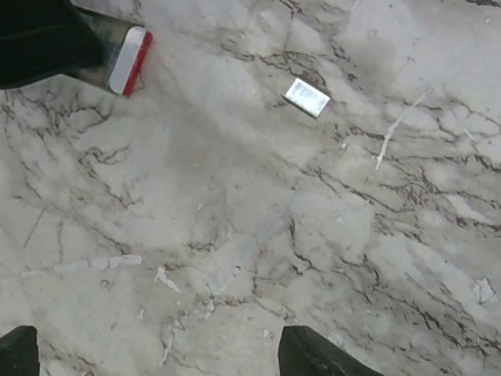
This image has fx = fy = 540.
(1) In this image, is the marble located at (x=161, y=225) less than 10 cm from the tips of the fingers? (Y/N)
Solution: N
